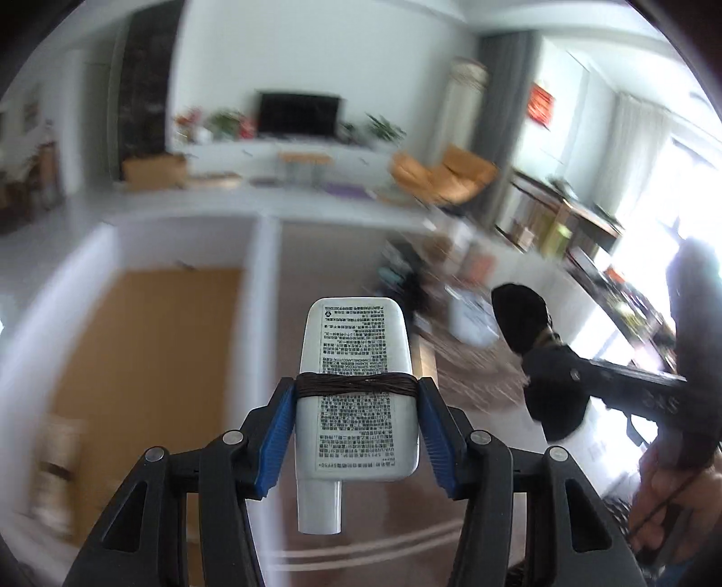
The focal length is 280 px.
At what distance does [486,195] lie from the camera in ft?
8.34

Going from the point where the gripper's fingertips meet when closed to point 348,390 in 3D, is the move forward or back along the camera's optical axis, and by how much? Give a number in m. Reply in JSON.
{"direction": "back", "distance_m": 0.030}

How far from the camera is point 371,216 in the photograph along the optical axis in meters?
2.14

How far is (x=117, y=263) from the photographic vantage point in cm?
36.1

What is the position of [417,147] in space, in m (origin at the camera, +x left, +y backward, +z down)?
(-0.743, -2.769, -1.959)

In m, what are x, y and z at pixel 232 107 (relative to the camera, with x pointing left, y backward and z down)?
(1.296, -2.136, -2.219)

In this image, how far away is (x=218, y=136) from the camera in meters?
2.29

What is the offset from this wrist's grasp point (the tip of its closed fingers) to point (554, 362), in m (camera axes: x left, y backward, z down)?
(-0.123, -0.006, -0.006)

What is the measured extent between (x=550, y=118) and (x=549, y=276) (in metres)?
2.60

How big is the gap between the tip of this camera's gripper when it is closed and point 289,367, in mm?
220

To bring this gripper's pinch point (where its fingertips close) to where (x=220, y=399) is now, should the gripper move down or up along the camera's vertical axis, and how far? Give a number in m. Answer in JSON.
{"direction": "down", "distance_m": 0.053}

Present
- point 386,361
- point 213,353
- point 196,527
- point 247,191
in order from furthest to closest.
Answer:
point 247,191 > point 213,353 > point 196,527 > point 386,361

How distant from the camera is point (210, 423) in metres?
0.23

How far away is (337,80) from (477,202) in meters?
2.02

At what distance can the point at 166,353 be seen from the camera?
0.28 metres

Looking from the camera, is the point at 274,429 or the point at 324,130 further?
the point at 324,130

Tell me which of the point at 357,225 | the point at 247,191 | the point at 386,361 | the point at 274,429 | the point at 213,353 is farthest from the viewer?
the point at 247,191

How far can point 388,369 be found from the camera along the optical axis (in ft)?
0.38

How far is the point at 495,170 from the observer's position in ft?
6.53

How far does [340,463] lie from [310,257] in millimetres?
484

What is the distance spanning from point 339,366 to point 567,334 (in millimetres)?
599

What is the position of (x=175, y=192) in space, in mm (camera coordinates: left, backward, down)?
(1744, -2114, -1200)

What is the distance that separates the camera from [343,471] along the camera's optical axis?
0.279 ft

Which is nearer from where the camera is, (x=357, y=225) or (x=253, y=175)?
(x=357, y=225)

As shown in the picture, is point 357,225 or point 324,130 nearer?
point 357,225

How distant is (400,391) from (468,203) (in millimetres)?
3112

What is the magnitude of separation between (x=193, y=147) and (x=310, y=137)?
129.9 centimetres
